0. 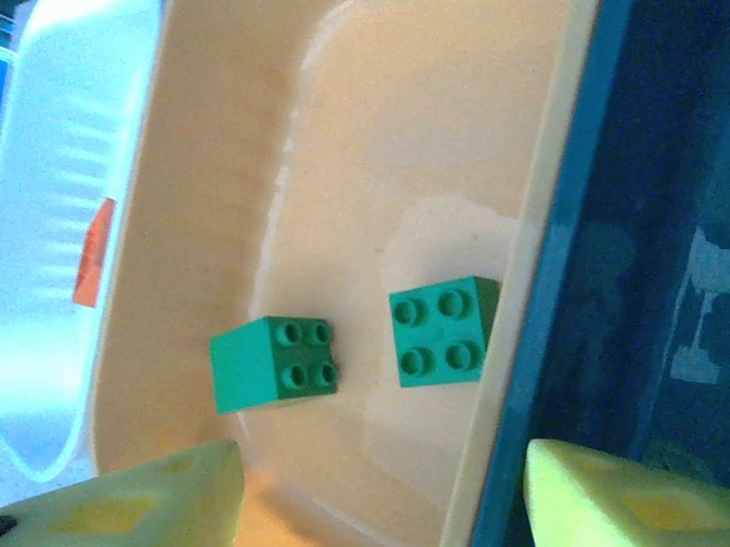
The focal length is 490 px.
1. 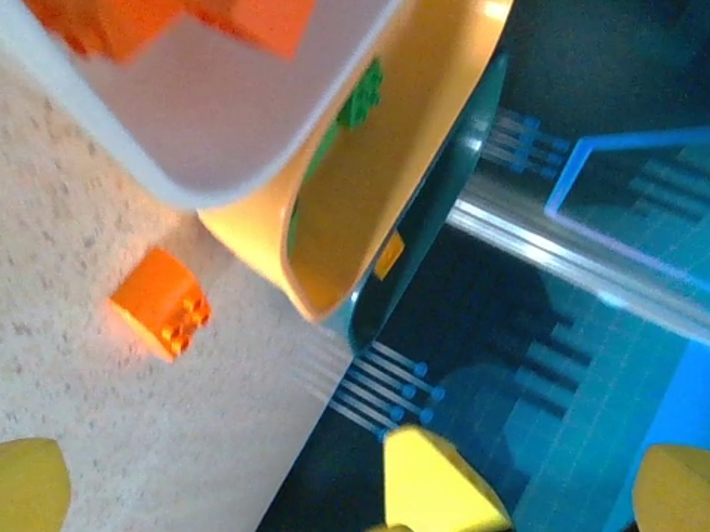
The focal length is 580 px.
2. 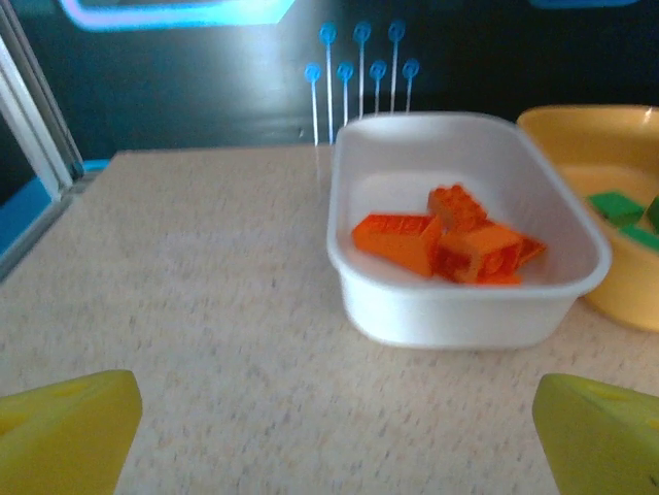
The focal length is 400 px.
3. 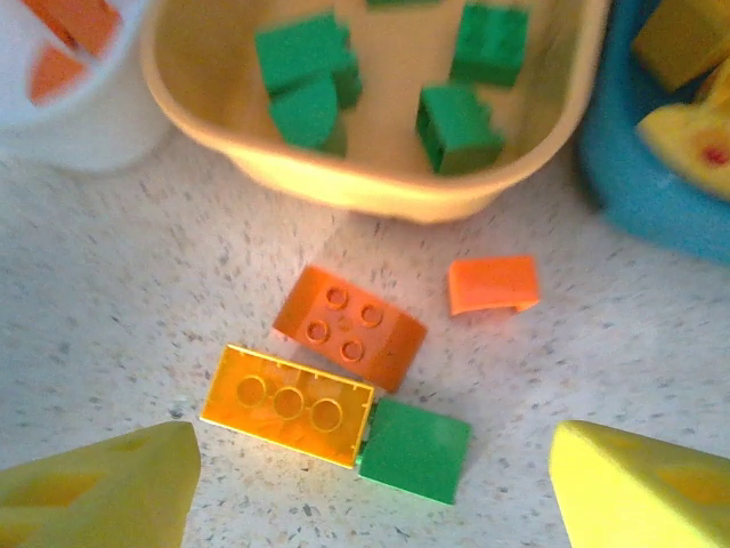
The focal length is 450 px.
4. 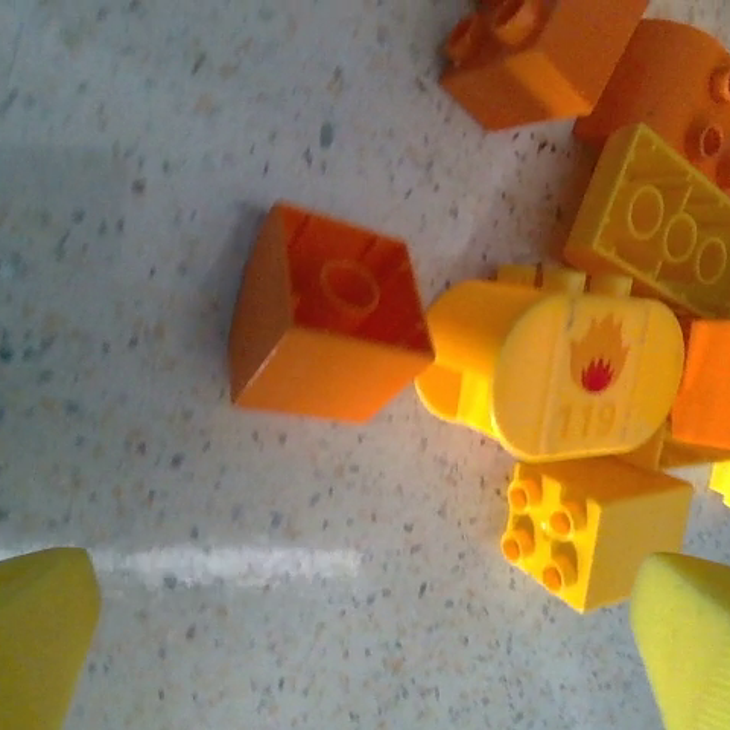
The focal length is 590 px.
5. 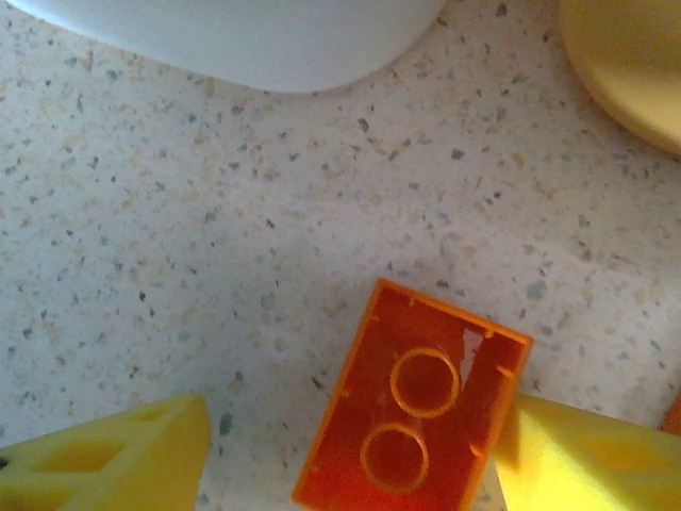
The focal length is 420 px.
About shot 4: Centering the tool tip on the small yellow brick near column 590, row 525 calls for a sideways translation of 58 mm to the right.
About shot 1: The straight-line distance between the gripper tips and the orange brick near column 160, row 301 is 181 mm.
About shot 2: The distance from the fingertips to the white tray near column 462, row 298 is 129 mm.
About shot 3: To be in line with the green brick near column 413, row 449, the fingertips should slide 17 mm to the right.
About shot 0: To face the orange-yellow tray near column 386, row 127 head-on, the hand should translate 2 mm to the right and 41 mm up.
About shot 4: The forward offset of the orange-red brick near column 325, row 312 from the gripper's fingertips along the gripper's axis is 36 mm.
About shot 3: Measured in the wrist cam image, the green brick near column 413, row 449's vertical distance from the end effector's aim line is 65 mm down.
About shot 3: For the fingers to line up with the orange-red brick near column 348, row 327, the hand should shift 9 mm to the left.
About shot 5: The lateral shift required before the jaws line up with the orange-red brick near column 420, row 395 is 15 mm to the right.
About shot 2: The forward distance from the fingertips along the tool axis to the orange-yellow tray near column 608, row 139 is 344 mm.
